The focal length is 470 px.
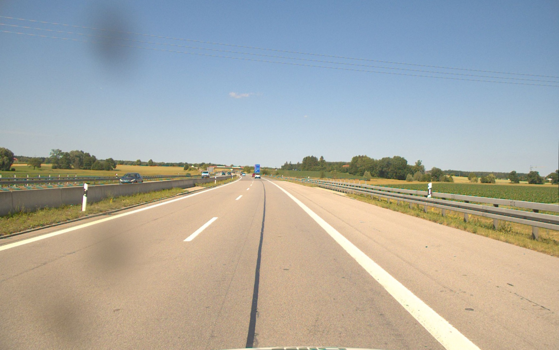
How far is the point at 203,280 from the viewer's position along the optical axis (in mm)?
6835

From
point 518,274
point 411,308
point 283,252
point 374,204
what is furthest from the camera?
point 374,204

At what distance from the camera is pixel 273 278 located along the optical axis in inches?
273

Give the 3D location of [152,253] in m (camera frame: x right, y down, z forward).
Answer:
(-2.57, 1.51, 9.17)

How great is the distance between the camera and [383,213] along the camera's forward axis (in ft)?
62.3

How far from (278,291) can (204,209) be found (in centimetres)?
1474

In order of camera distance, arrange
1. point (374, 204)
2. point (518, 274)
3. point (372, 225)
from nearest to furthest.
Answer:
point (518, 274)
point (372, 225)
point (374, 204)

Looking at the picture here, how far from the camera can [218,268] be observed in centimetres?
773

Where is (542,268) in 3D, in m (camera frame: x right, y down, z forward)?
(4.33, 1.54, 7.89)

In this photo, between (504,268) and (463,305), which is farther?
(504,268)

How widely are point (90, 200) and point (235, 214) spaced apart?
7241 millimetres

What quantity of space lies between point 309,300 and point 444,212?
42.5ft

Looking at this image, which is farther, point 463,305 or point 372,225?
point 372,225

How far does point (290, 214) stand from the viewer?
18189 mm

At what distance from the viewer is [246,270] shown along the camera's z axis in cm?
758

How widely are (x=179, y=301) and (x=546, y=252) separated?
24.7 feet

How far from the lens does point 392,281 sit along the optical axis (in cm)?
696

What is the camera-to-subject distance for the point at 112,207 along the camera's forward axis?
2024 centimetres

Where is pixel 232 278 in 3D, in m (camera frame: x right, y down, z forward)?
(-0.77, 1.51, 7.01)

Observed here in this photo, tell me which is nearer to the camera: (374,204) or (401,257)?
(401,257)

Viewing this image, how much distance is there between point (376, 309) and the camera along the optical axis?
5443mm

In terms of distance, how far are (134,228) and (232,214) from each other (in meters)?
5.03

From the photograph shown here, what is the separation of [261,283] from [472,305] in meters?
2.77
